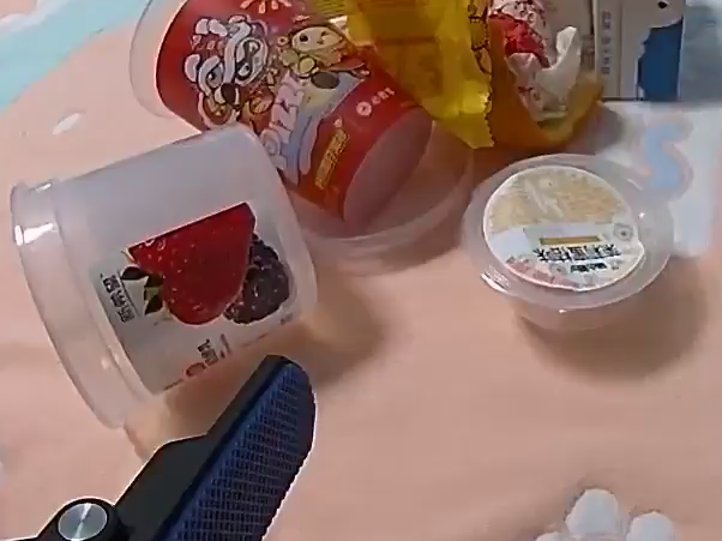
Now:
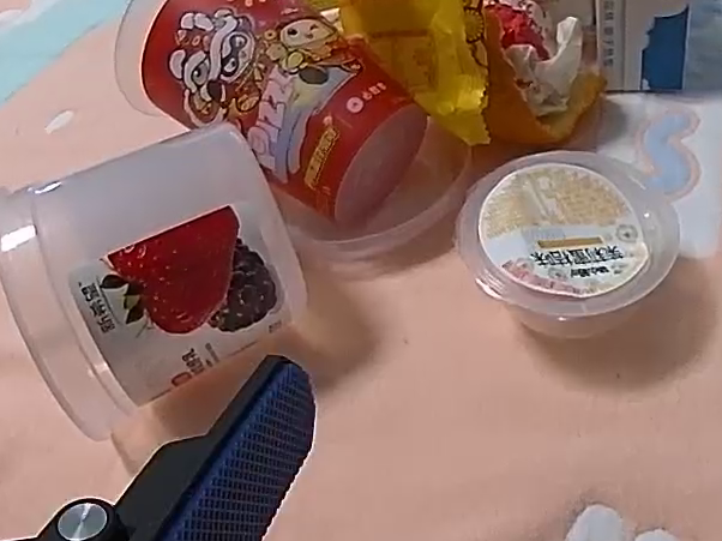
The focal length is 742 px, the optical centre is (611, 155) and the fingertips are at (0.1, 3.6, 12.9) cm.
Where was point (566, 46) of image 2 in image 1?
[565, 54]
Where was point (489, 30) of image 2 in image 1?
[493, 38]
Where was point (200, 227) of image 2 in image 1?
[217, 222]
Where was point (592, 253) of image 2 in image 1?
[591, 250]
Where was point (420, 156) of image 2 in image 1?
[425, 159]
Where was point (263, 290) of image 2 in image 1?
[277, 284]
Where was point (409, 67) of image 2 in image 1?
[416, 73]
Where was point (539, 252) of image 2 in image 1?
[540, 248]
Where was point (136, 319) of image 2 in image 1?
[155, 310]
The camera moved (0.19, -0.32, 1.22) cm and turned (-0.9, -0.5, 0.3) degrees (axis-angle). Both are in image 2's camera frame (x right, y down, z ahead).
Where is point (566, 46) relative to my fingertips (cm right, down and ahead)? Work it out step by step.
Match in image 1: (565, 54)
Lens distortion: small
Without the rotation = (565, 54) rotated by (0.9, 0.5, -0.3) degrees = (571, 42)
Parallax in x = 571 - 566 = 5 px, too small to triangulate
Depth by eye: about 30.1 cm
Right of the camera = (x - centre x) * depth / focal length = (566 - 611) * 30.1 / 742 = -1.8 cm
Down from the camera = (y - centre y) * depth / focal length = (46 - 155) * 30.1 / 742 = -4.4 cm
Offset = (right, down, depth) - fingertips = (-1.8, -4.4, 30.1) - (0.1, 3.6, 12.9) = (-1.9, -8.0, 17.2) cm
Between the fingers? no
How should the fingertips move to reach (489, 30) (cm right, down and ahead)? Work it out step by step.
Match in image 1: (493, 38)
Lens distortion: small
Without the rotation = (493, 38) rotated by (0.9, 0.5, -0.3) degrees = (499, 27)
Parallax in x = 499 - 489 = 10 px
Pixels from centre = 499 - 611 = -112 px
Depth = (focal length * move right - pixels from centre * move ahead) / parallax = (742 * 0.19 - (-112) * 1.22) / 10 = (140.98 - (-136.64)) / 10 = 277.62 / 10 = 27.8 cm
Right of the camera: about -4.7 cm
Down from the camera: about -4.8 cm
Offset = (right, down, depth) - fingertips = (-4.7, -4.8, 27.8) - (0.1, 3.6, 12.9) = (-4.8, -8.4, 14.9) cm
Between the fingers? no
